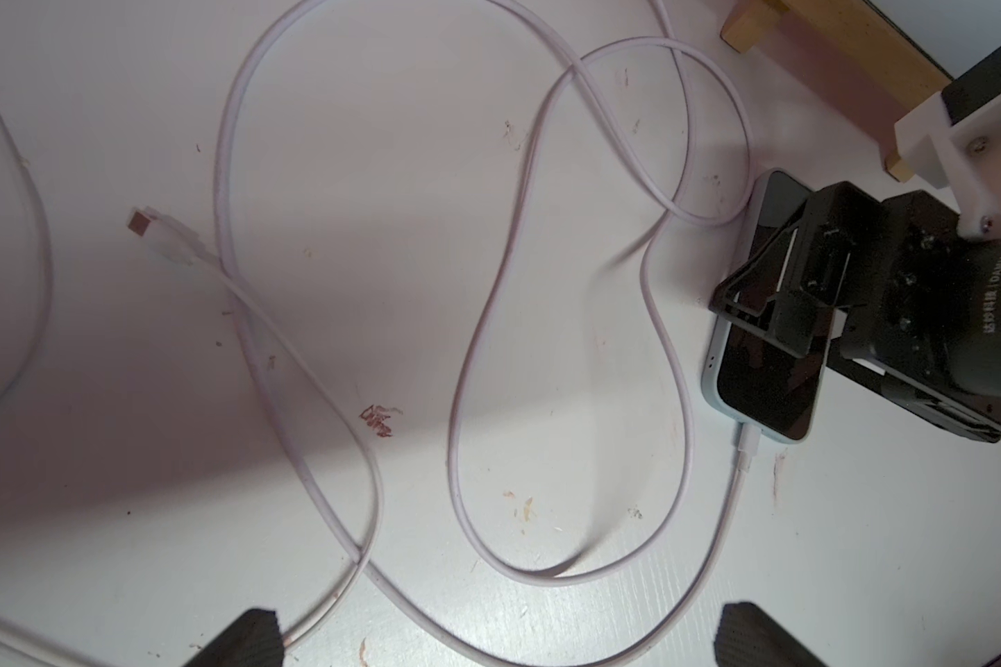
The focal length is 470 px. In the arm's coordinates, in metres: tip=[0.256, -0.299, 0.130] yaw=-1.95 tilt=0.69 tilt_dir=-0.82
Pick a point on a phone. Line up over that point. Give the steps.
Phone: pixel (761, 384)
Where the gripper would land: (410, 522)
Error right in the image ~ 0.197 m
Error up in the image ~ 0.061 m
Image right, in the arm's axes = (cos(yaw), sin(yaw)) = (cos(-1.95), sin(-1.95)) = (-0.370, -0.929)
Image up, in the arm's axes = (-sin(yaw), cos(yaw)) = (0.929, -0.370)
Move = error right * image right + error up * image up = 0.197 * (-0.370, -0.929) + 0.061 * (0.929, -0.370) = (-0.016, -0.206) m
Goal = tip + move = (0.256, -0.299) + (-0.016, -0.206) = (0.240, -0.505) m
Distance to move = sqrt((-0.016)**2 + (-0.206)**2) = 0.207 m
Lined up already (within 0.02 m)? 0.207 >= 0.02, so no
